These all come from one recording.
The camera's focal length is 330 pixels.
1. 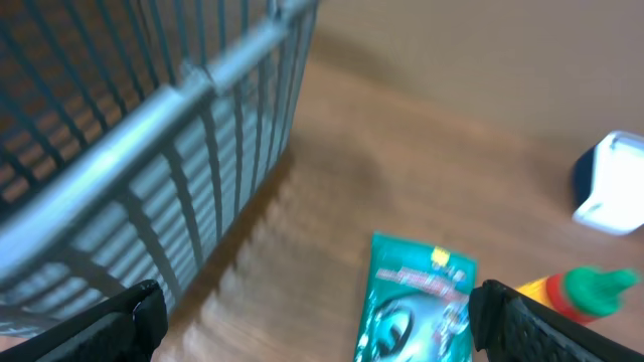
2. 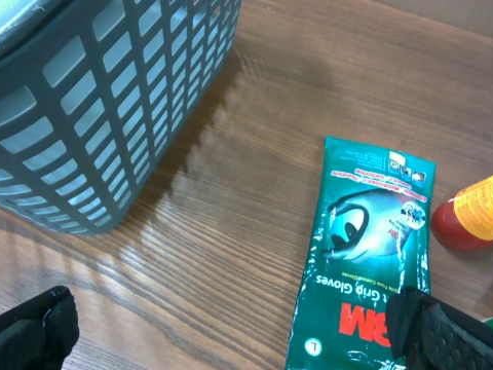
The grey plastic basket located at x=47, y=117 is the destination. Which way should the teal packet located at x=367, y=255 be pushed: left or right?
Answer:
left
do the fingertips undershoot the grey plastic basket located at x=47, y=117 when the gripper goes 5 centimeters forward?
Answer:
Yes
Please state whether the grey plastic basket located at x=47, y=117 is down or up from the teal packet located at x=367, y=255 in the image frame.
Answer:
up
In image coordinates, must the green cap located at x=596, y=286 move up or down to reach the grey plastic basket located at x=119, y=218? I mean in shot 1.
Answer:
up
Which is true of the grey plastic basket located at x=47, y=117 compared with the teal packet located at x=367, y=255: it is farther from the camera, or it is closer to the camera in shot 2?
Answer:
closer
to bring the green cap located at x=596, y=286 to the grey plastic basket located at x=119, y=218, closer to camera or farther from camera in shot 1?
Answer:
closer
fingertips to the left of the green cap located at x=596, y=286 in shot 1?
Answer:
Yes
